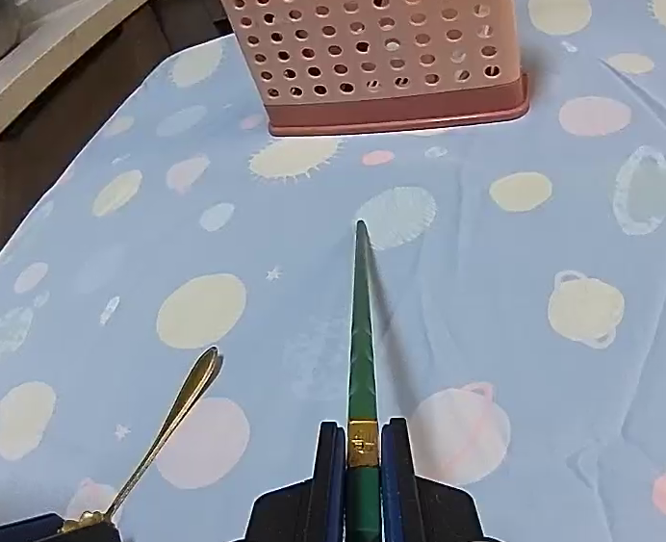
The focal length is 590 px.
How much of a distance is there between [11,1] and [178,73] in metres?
0.53

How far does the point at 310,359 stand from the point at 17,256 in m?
0.29

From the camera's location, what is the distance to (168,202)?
40.5 centimetres

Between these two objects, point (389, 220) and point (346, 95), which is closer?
point (389, 220)

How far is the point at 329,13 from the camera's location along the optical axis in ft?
1.12

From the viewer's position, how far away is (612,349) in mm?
224

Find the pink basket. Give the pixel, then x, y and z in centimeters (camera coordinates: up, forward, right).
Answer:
(363, 34), at (14.5, 34.6, 1.7)

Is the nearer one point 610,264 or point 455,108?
point 610,264

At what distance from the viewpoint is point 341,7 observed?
335 mm

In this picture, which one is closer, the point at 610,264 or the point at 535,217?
the point at 610,264

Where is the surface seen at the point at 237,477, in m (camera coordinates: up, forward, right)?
(-0.085, 0.236, -0.040)

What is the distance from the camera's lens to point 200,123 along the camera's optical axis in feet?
1.58

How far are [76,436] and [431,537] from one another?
24.9 centimetres

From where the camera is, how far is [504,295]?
0.862ft

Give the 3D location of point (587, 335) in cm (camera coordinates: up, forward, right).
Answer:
(-2.6, 23.3, 10.6)

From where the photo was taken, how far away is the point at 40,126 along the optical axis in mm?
712

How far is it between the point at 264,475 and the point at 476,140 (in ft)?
0.77

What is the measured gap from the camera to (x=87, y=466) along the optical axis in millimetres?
262

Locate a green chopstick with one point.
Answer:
(363, 342)
